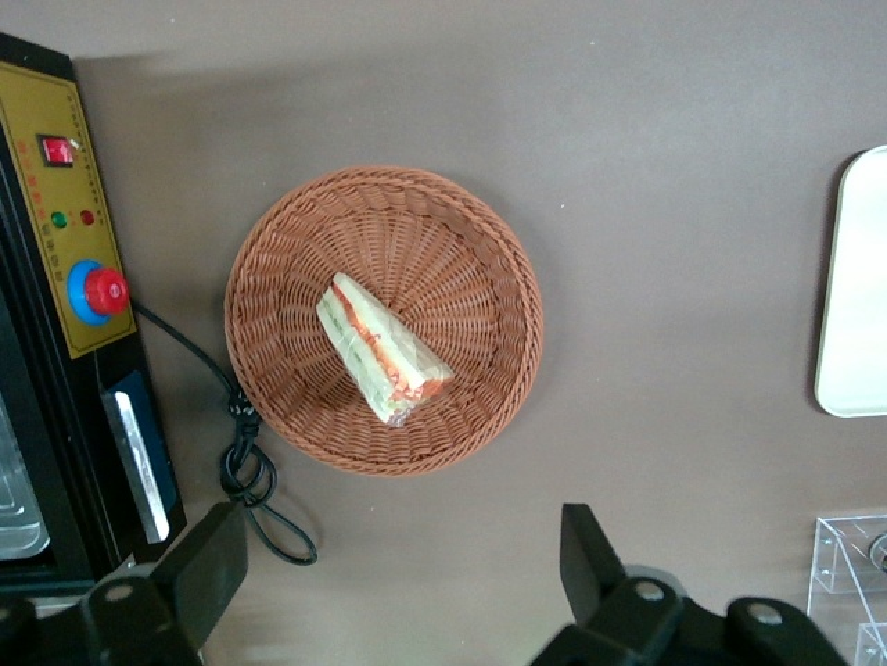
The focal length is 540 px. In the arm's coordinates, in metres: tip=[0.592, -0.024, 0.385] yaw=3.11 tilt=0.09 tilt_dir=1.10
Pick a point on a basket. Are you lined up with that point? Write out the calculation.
Basket: at (420, 242)
Where the gripper would land: (446, 301)
Offset right in the image ≈ -0.024 m
Offset up in the image ≈ 0.056 m
Image right, in the arm's axes = (cos(yaw), sin(yaw)) = (cos(3.11), sin(3.11)) = (-1.000, 0.032)
Image up, in the arm's axes = (-sin(yaw), cos(yaw)) = (-0.032, -1.000)
Move = offset right × image right + offset up × image up = -0.024 × (-1.000, 0.032) + 0.056 × (-0.032, -1.000) = (0.022, -0.057) m
Target = tip + move = (0.592, -0.024) + (0.022, -0.057) = (0.614, -0.081) m
Length of the move = √(0.022² + (-0.057)²) = 0.061 m
Lined up (within 0.02 m)? 0.061 ≥ 0.02, so no
